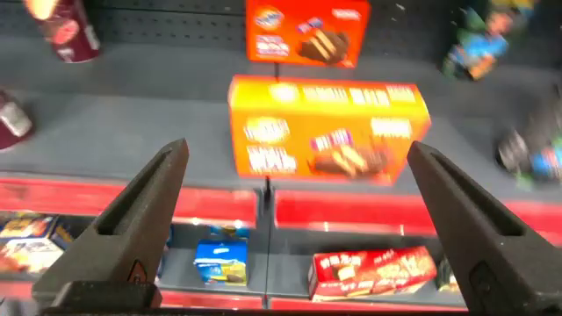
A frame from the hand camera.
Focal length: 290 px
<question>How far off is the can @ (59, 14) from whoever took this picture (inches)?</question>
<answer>Approx. 15.8 inches</answer>
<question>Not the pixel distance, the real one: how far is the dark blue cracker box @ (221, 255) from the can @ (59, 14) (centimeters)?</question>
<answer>Approx. 47.0 centimeters</answer>
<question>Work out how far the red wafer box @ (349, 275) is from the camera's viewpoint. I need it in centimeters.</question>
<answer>Approx. 56.9 centimeters</answer>
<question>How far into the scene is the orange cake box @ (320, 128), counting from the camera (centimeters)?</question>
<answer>Approx. 27.5 centimeters</answer>
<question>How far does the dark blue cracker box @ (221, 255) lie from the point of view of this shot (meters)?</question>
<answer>Approx. 0.564 meters</answer>
